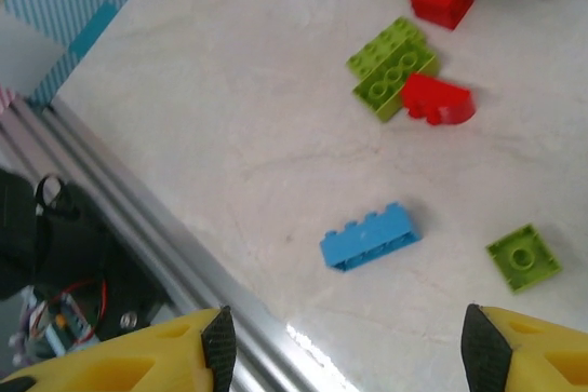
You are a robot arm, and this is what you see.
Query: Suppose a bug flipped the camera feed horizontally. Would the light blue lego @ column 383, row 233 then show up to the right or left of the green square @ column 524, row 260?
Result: right
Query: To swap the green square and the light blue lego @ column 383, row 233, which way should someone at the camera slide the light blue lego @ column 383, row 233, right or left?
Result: right
